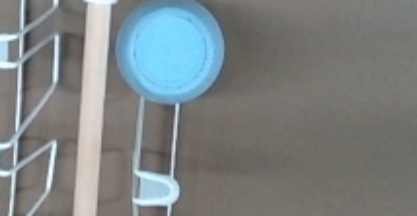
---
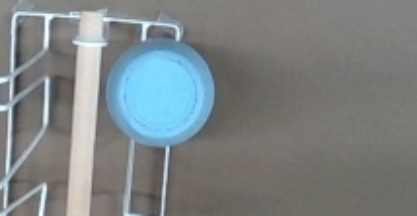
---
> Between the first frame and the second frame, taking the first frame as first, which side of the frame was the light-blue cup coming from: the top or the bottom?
The top
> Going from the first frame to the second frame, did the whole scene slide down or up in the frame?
Down
